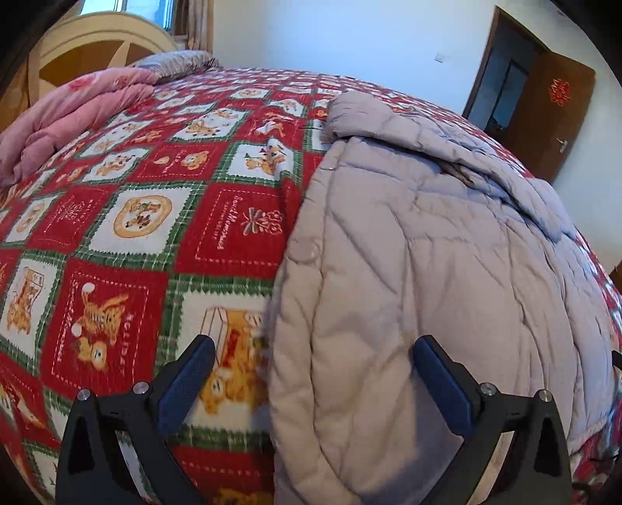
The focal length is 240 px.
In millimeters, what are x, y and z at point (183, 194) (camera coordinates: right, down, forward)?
(-101, -56, 161)

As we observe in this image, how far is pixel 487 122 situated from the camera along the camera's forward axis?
2.79 m

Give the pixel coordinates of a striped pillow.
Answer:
(175,62)

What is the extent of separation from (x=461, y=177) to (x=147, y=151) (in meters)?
0.35

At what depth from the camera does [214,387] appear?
86 millimetres

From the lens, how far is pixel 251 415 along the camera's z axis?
0.08 m

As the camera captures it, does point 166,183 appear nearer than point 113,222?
No

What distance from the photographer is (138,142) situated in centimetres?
22.5

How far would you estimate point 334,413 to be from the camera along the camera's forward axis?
73 mm

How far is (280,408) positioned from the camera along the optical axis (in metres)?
0.07

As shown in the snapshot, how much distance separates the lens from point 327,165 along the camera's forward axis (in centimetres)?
18.0

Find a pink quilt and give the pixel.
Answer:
(66, 113)

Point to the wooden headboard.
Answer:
(85, 50)

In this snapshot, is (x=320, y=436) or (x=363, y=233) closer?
(x=320, y=436)

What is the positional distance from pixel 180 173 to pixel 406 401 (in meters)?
0.23

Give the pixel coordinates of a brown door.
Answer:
(544, 109)

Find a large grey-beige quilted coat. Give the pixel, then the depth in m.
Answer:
[419, 272], 0.118 m

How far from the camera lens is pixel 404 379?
86 mm

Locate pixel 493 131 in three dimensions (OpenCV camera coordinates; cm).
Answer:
(311.9, -234.0, 275.6)

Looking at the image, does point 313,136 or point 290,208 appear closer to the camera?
point 290,208

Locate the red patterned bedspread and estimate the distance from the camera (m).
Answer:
(128, 218), 0.136 m

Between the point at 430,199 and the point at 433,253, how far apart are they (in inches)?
2.57

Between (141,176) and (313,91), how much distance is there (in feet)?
1.77
